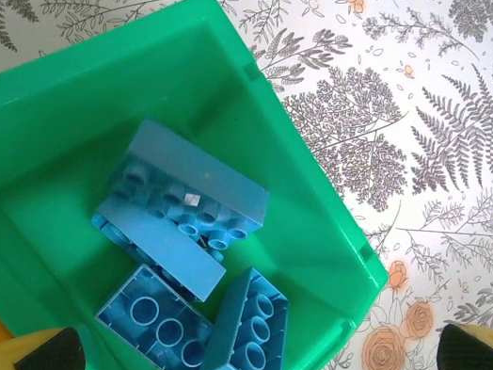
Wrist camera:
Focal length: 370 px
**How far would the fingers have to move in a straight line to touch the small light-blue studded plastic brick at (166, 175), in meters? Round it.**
0.08 meters

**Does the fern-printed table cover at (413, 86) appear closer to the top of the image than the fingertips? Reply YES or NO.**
YES

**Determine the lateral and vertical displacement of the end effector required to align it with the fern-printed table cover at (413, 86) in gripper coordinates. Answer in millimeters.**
right: 126 millimeters; up: 33 millimeters

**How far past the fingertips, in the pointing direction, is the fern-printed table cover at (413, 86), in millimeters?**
237 millimeters

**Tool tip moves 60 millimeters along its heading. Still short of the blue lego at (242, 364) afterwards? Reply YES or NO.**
NO

